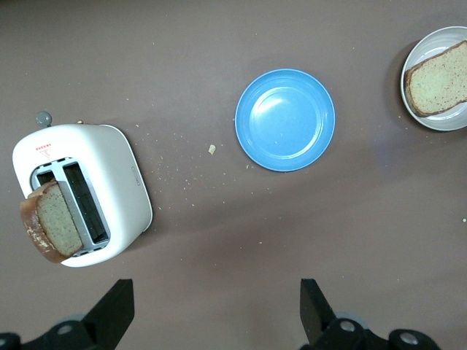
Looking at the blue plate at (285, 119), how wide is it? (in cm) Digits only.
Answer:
20
